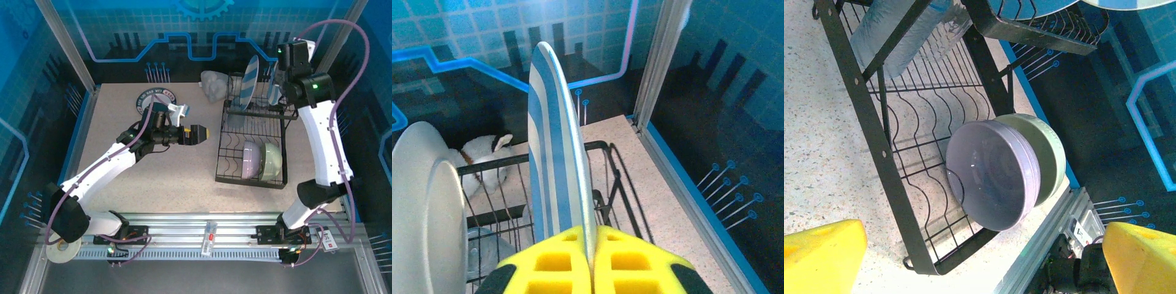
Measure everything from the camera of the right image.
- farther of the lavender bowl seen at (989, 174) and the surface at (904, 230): lavender bowl seen at (989, 174)
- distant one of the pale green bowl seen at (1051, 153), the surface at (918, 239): pale green bowl seen at (1051, 153)
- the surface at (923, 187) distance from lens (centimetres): 36.5
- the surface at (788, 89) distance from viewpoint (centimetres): 28.5
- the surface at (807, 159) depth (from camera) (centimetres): 27.6
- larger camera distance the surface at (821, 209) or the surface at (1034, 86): surface at (1034, 86)
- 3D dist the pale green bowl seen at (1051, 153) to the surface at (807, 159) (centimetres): 30.4
